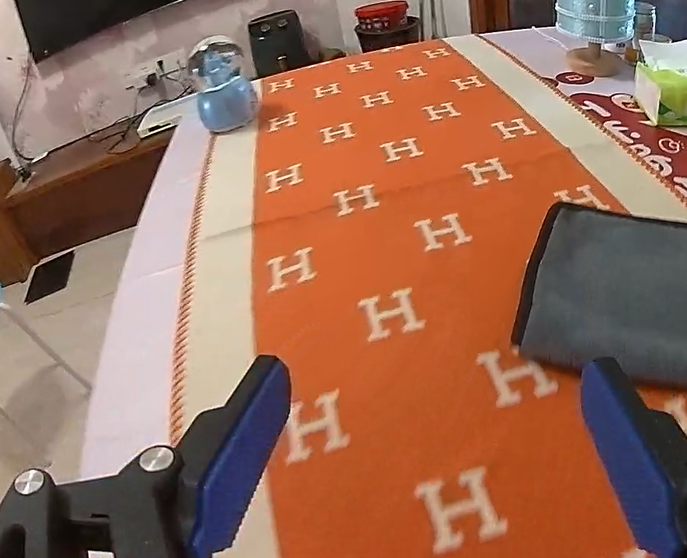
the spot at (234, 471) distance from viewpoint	89 mm
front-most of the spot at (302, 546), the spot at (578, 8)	the spot at (302, 546)
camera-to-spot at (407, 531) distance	266 mm
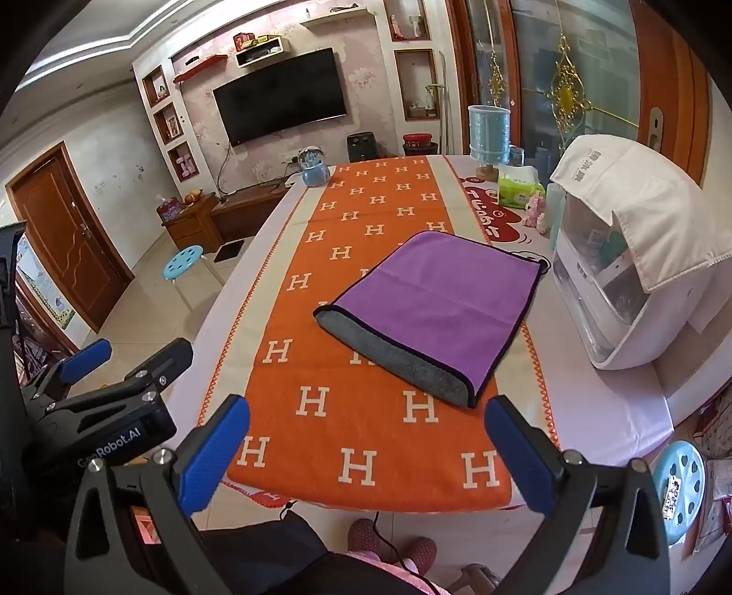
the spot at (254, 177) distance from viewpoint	2326 mm
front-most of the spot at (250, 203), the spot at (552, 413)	the spot at (552, 413)
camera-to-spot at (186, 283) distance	2135 mm
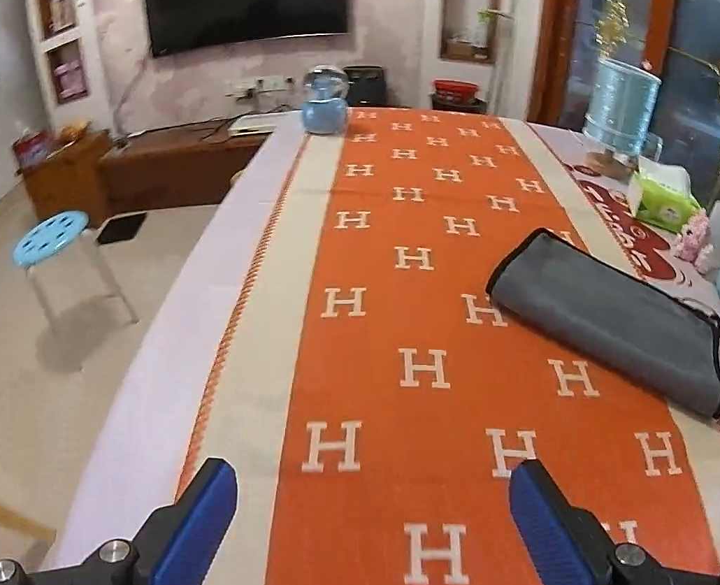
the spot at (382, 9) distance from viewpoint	1888 mm
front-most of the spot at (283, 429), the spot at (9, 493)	the spot at (283, 429)
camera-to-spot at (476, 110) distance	1847 mm
